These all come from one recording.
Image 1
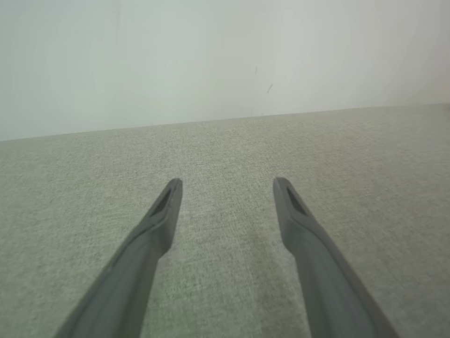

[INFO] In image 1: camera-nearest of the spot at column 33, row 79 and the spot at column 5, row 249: The spot at column 5, row 249.
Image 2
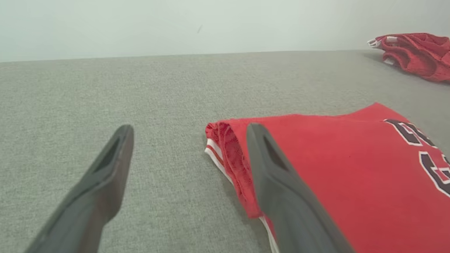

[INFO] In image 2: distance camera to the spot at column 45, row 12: 508 mm.
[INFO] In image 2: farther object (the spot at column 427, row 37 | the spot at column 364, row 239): The spot at column 427, row 37.
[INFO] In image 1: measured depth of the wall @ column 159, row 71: 423 mm.
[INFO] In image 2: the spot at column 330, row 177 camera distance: 217 mm.
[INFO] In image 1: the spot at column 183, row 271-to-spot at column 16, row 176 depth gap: 76 mm.
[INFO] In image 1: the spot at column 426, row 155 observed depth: 218 mm.
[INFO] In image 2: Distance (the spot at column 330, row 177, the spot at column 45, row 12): 575 mm.
